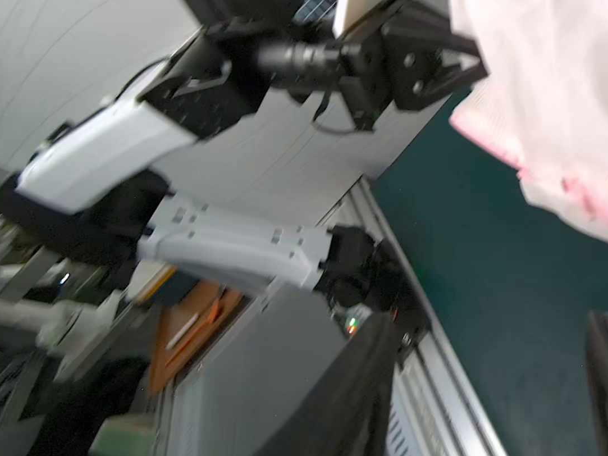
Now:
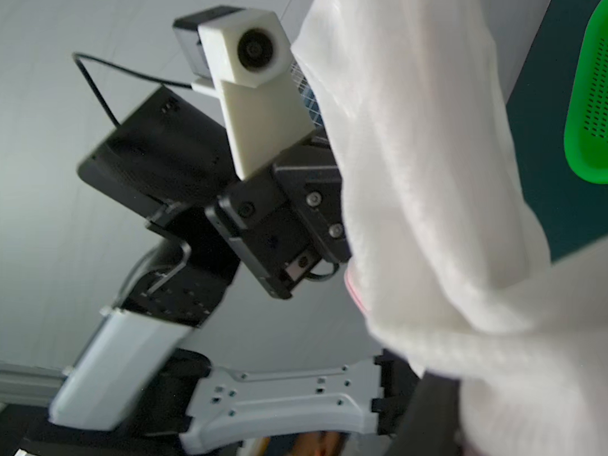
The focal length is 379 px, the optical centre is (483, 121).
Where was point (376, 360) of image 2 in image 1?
[329, 231]
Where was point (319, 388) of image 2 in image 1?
[275, 238]
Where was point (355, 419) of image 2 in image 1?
[301, 272]
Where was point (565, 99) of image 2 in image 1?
hidden
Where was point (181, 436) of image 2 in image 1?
[140, 240]
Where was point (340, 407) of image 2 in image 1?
[291, 259]
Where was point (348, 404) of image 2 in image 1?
[299, 258]
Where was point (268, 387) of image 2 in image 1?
[232, 225]
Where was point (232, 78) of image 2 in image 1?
out of view
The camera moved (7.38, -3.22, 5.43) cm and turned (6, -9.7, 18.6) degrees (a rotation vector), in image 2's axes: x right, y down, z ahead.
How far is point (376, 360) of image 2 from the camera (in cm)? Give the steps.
Same point in image 1: (329, 231)
Lens distortion: small, but non-square pixels can throw off triangulation
Depth by eye ≈ 46.5 cm
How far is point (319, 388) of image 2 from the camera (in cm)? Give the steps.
Same point in image 1: (275, 238)
Lens distortion: small, but non-square pixels can throw off triangulation
Depth by eye ≈ 42.4 cm
